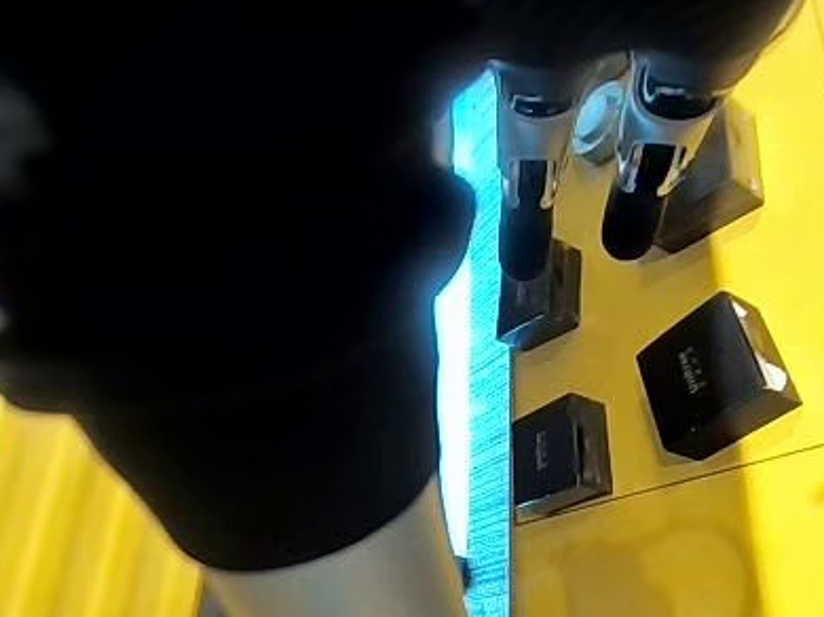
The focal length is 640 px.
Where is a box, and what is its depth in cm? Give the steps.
Position in the image: (717, 383)
Edge pixels: (652, 407), (771, 344)
Span in the image = √((771 - 652)² + (407 - 344)²) = 135 px
Real span ≈ 10.4 cm
Depth = focal length × real span / span in the image = 640 × 10.4 / 135 = 49.3 cm
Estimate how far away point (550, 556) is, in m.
0.621
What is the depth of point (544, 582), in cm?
61.7
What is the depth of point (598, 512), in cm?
58.4
